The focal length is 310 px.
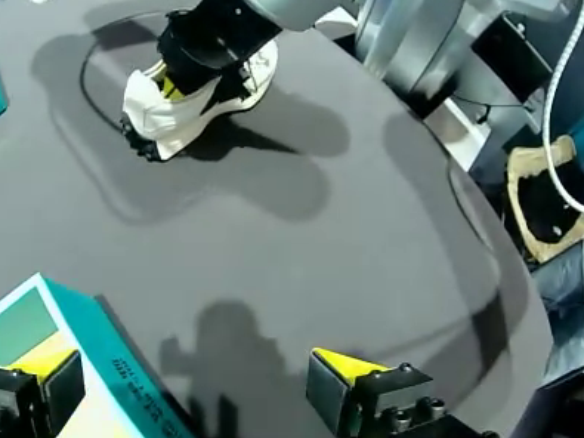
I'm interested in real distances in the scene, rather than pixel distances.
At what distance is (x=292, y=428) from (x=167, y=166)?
1.196 ft

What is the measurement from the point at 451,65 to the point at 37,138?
1.017 meters

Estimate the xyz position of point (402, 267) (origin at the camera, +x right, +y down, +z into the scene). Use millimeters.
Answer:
(160, 64, 422)

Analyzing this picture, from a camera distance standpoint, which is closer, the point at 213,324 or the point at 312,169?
the point at 213,324

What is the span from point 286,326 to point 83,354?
23.0 centimetres

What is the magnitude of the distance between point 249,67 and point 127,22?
32.6 centimetres

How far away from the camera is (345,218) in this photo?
16.71 inches

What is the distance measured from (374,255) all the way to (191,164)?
0.897 ft

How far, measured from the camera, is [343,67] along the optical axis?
1.833ft

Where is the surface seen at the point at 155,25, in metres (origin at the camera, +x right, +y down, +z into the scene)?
(-0.241, -0.396, 0.498)

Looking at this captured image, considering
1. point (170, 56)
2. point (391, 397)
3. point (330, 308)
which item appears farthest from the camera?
point (330, 308)

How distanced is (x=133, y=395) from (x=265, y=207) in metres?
0.269

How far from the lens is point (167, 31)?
0.220 m

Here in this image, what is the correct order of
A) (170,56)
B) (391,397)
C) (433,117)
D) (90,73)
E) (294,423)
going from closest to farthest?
(391,397), (170,56), (294,423), (90,73), (433,117)

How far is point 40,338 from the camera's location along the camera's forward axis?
0.239 meters

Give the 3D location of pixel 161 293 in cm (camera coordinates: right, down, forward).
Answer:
(-14.4, 8.4, 32.3)

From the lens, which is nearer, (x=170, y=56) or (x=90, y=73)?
(x=170, y=56)

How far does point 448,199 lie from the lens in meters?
0.500

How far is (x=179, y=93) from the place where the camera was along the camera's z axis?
0.329 m

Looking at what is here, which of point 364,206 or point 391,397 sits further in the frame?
point 364,206

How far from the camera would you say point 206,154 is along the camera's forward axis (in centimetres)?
40.6

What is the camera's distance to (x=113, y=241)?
32.9 cm

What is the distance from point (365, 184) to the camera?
457 millimetres
